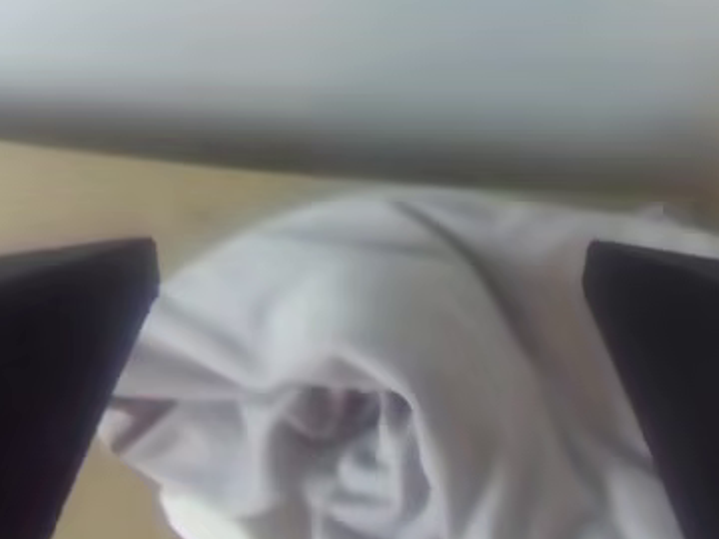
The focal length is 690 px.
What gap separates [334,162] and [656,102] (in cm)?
27.3

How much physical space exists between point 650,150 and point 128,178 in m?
0.419

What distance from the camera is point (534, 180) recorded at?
0.585 m

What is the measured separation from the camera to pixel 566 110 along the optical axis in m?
0.513

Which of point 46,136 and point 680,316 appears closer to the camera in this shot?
point 680,316

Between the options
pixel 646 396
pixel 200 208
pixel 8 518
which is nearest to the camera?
pixel 8 518

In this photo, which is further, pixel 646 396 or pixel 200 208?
pixel 200 208

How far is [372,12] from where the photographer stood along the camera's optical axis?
445mm

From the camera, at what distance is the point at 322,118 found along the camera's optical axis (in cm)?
53.6

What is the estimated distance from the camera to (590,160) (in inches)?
22.10

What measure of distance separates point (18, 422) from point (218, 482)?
128 millimetres

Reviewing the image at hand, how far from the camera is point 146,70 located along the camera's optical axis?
1.661 feet

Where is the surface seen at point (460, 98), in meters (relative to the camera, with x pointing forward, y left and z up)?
(0.507, -0.077, 0.129)

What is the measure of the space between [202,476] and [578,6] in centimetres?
38.8

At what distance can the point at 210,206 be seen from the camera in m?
0.422

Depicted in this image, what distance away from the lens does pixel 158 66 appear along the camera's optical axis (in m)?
0.501

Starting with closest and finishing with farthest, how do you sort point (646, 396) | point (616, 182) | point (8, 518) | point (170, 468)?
point (8, 518) → point (646, 396) → point (170, 468) → point (616, 182)

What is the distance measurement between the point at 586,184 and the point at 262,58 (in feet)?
0.996

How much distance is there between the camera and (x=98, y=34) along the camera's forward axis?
1.567ft

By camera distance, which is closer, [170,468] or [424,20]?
[170,468]

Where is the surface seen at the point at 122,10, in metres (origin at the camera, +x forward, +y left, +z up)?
(0.457, 0.177, 0.182)

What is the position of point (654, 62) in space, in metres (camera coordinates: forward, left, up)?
(0.467, -0.224, 0.147)

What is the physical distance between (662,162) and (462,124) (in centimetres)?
18.8
